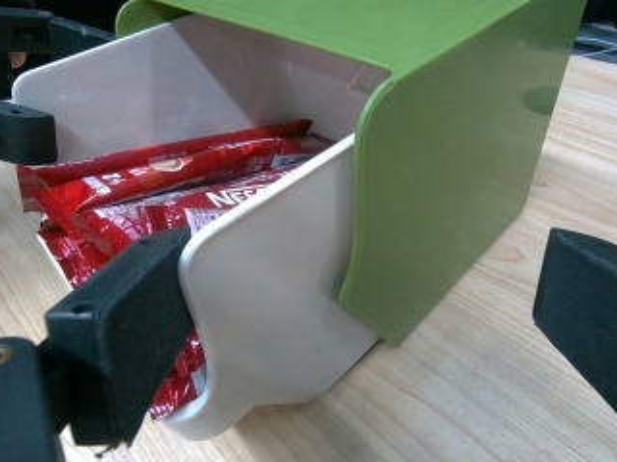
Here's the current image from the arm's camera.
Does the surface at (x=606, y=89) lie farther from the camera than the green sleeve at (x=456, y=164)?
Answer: Yes
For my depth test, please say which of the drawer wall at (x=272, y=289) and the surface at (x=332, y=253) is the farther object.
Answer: Looks like the surface at (x=332, y=253).
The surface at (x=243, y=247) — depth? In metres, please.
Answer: I'd estimate 0.09 metres.
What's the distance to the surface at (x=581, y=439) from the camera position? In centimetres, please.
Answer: I'd say 15 centimetres.
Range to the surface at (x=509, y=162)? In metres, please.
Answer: Estimated at 0.18 metres.
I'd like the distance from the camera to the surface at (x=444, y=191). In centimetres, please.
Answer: Somewhere near 15 centimetres.
